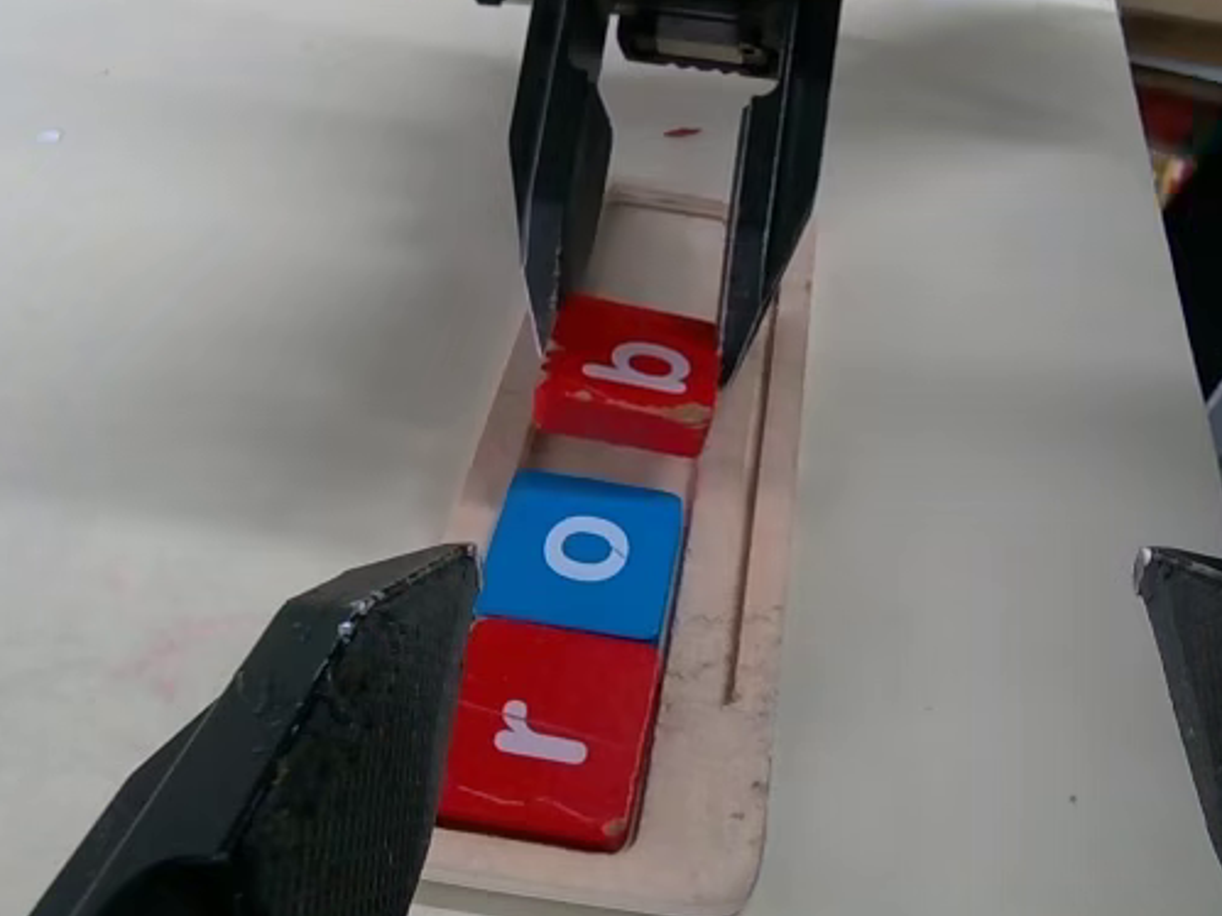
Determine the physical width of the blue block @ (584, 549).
Approx. 3.2 cm

